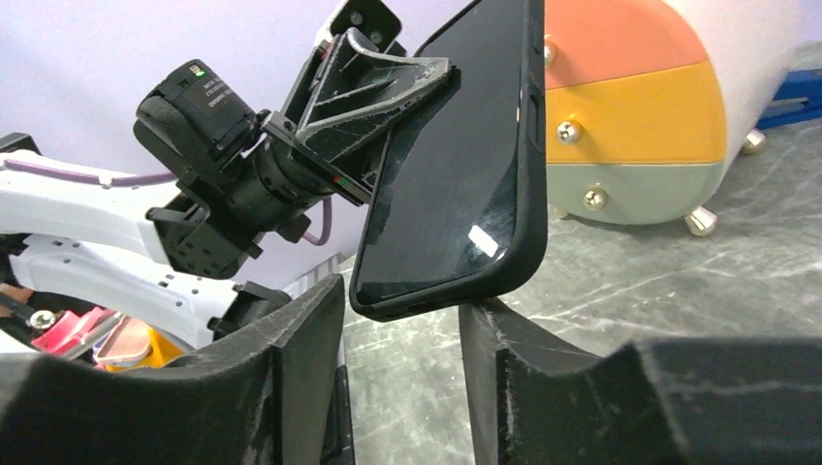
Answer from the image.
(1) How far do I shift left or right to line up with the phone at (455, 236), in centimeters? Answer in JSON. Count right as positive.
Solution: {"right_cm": 1.6}
